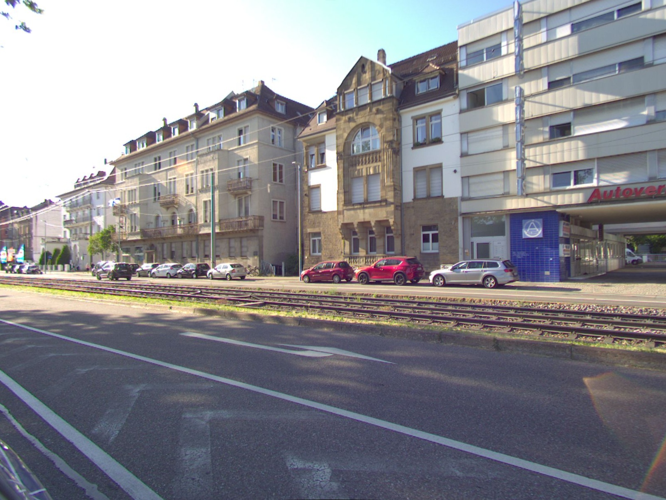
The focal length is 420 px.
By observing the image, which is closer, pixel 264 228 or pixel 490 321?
pixel 490 321

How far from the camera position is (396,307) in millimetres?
13661

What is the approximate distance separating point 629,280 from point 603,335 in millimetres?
18993

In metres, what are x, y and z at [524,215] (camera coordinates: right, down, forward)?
(11.25, -1.97, 24.40)

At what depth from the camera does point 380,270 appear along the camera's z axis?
25.2m

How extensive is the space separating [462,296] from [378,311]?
6.32 metres

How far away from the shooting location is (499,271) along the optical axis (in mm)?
20869

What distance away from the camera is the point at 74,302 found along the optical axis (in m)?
16.8

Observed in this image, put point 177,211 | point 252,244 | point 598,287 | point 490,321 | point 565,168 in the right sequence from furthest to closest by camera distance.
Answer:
point 177,211, point 252,244, point 565,168, point 598,287, point 490,321

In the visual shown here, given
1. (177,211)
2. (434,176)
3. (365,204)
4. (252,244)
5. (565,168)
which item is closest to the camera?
(565,168)

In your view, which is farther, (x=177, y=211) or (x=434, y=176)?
(x=177, y=211)

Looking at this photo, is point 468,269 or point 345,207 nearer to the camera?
point 468,269

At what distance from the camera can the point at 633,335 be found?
8337 millimetres

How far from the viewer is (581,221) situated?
3051cm

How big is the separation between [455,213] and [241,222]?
72.6 ft

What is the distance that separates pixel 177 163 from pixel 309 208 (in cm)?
2244

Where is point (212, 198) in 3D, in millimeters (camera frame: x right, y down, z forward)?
(-11257, -4686, 38700)

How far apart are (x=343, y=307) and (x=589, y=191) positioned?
15922 mm

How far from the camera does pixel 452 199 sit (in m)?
27.1

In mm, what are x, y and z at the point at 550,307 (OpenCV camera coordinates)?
(6696, 1708, 12789)

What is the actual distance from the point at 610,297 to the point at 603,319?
7.19 meters

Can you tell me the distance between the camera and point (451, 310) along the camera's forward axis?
12.5 metres

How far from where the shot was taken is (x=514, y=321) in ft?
36.1
